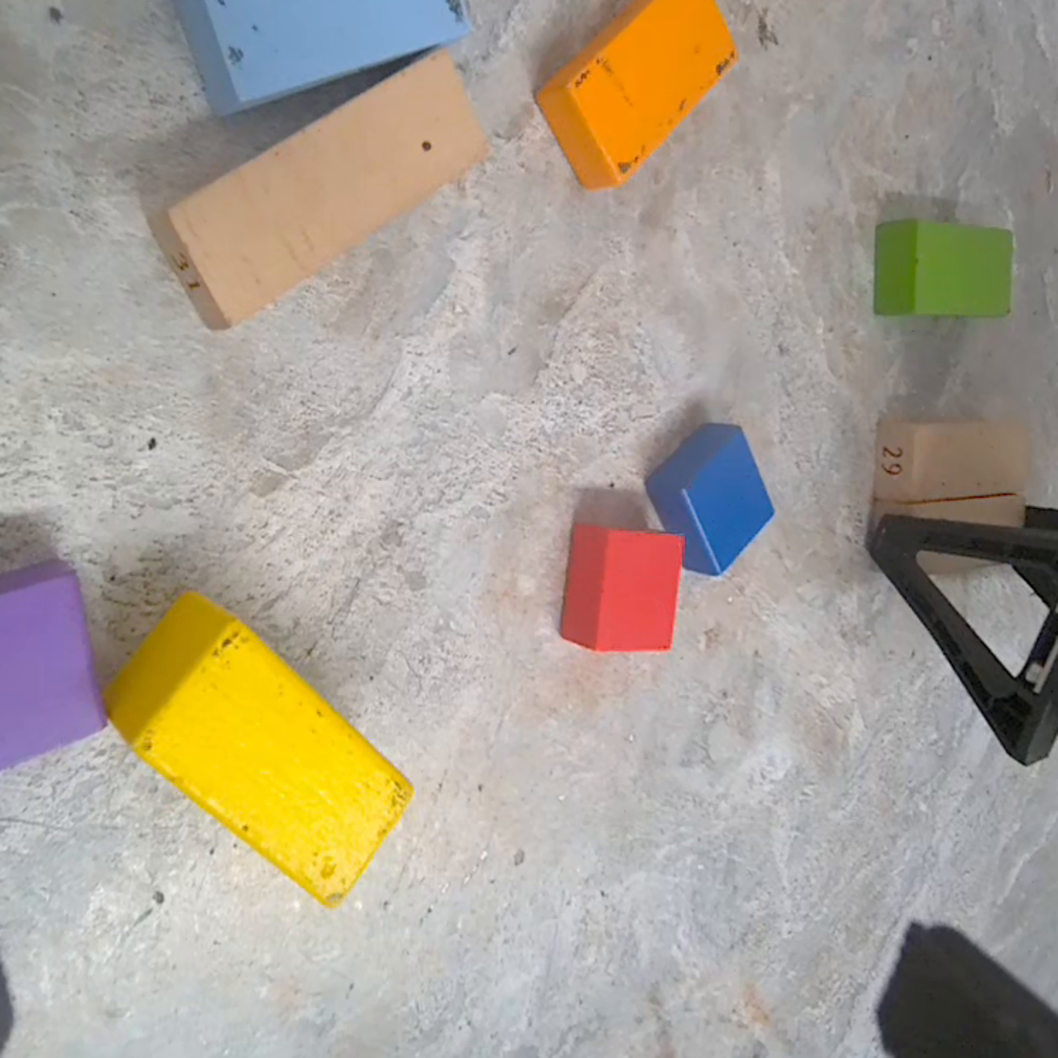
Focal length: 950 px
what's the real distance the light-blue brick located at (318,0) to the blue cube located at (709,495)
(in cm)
15.9 cm
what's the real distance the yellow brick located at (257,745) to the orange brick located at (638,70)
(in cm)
17.8 cm
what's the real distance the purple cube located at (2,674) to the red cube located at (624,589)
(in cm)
15.1 cm
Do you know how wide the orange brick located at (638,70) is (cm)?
3.1 cm
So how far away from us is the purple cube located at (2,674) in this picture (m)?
0.170 m
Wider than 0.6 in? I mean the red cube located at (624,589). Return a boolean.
true
